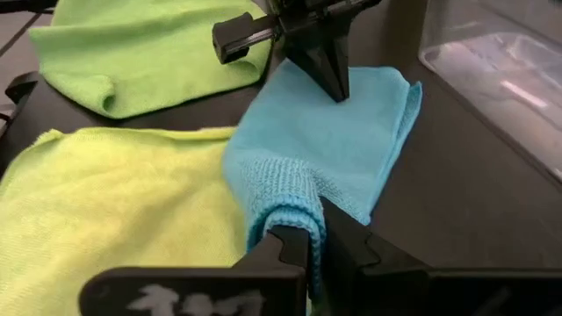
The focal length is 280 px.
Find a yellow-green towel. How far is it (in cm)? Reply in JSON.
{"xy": [126, 51], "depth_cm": 35.6}
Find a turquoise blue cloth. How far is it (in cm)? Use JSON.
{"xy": [313, 147], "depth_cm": 23.2}
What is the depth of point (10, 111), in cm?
30.7
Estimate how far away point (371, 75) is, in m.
0.288
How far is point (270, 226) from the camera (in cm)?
8.3
